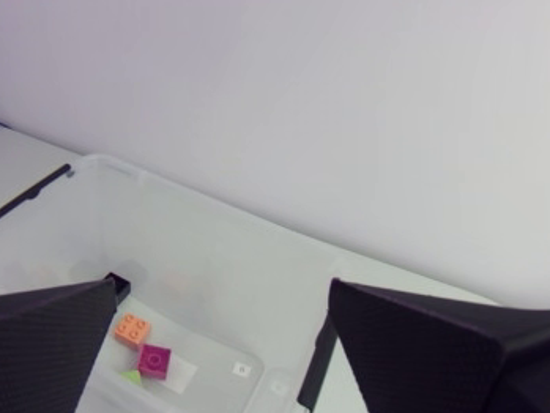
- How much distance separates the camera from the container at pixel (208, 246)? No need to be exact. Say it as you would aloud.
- thirty-four centimetres
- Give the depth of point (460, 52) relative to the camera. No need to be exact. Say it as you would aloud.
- thirty-nine centimetres
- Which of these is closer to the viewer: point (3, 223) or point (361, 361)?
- point (361, 361)
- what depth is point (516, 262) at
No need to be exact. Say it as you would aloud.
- fifty-three centimetres
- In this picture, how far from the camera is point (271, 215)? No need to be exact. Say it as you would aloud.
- sixty centimetres
